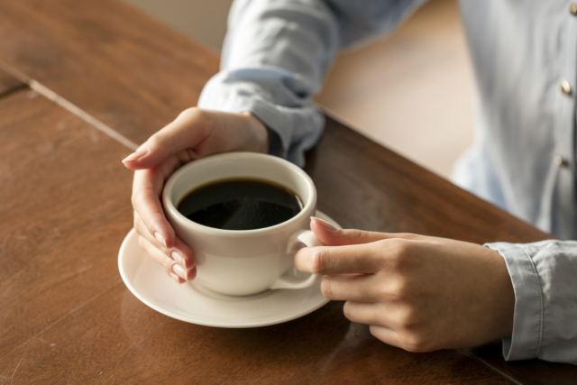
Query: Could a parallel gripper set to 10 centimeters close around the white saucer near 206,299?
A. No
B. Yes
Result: A
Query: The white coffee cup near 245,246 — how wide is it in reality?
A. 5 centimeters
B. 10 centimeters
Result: B
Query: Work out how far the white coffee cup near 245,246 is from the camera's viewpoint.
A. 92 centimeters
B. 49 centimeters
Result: B
